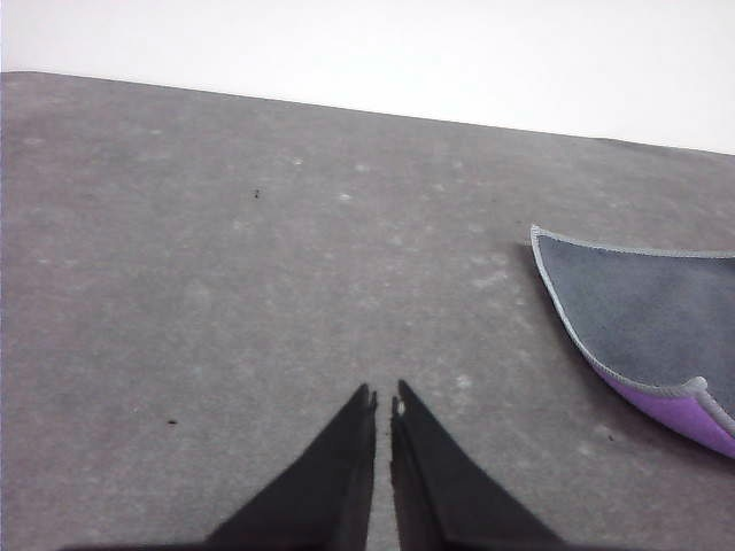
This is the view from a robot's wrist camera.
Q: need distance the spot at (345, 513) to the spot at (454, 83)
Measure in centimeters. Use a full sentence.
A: Measured in 3D, the distance from the spot at (345, 513) to the spot at (454, 83) is 68.8 cm.
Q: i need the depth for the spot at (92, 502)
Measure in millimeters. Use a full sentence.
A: The z-distance from the camera to the spot at (92, 502) is 209 mm.
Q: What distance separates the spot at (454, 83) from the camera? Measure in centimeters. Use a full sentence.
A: Relative to the camera, the spot at (454, 83) sits at a depth of 69.2 cm.
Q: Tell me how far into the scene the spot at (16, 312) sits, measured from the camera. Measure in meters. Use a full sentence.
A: Looking through the camera, the spot at (16, 312) is about 0.291 m away.
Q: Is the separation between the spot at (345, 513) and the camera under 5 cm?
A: nope
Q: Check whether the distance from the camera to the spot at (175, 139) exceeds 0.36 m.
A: yep
